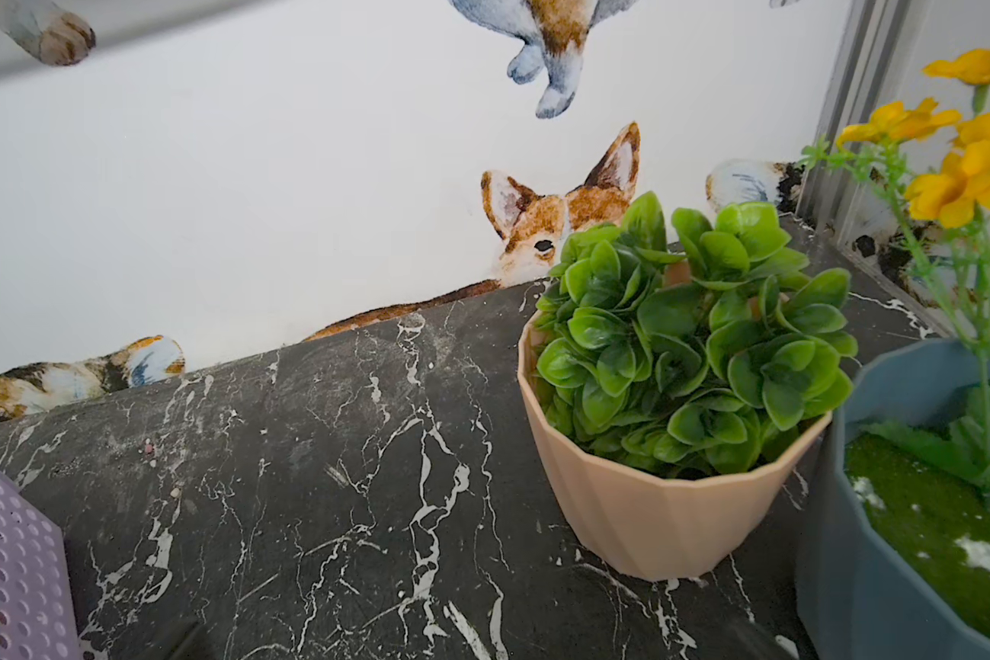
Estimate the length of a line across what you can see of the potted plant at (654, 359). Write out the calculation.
True size: about 12.6 cm
Edges: (550, 286), (798, 460)
Apparent size = sqrt((798 - 550)^2 + (460 - 286)^2) = 303 px
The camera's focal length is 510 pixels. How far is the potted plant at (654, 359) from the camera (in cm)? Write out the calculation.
Depth = focal length * true size / apparent size = 510 * 12.6 / 303 = 21.2 cm
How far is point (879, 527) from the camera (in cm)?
21.4
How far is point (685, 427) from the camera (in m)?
0.206
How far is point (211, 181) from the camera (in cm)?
42.1
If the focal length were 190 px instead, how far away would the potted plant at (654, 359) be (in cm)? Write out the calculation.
Depth = focal length * true size / apparent size = 190 * 12.6 / 303 = 7.9 cm
